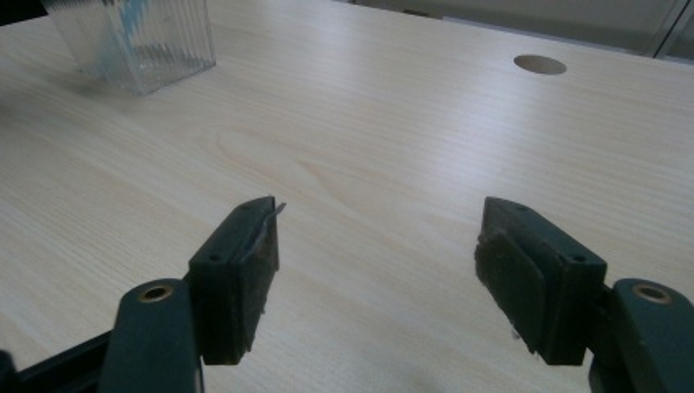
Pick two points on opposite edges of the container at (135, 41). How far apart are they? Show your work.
True size ~ 11.8 cm
Opposite edges: (67, 46), (213, 46)
Apparent size = 213 - 67 = 146 px
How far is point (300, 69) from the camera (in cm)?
33.2
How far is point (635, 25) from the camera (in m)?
1.26
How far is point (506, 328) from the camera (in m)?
0.15
